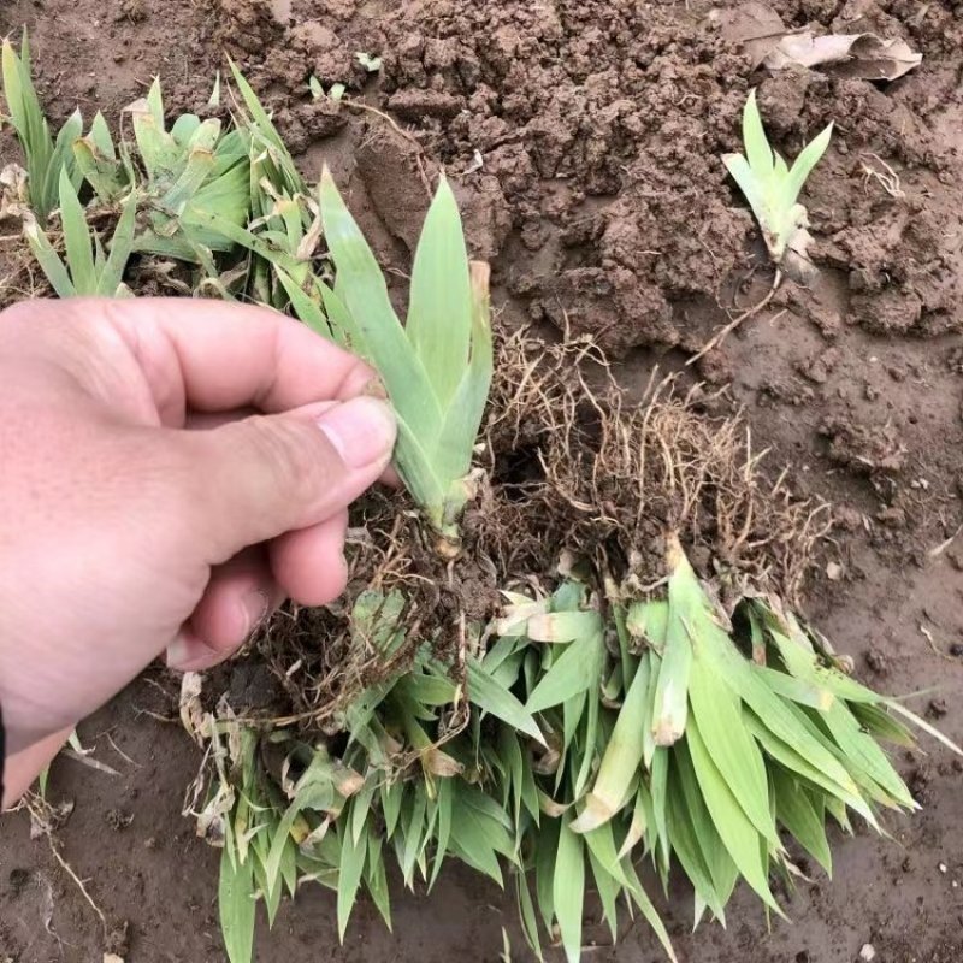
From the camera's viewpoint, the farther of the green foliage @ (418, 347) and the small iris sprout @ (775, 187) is the small iris sprout.
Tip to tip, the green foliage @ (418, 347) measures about 0.103 metres.
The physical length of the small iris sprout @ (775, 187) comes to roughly 0.065 metres.
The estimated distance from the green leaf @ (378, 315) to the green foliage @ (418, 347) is 0.015 metres.
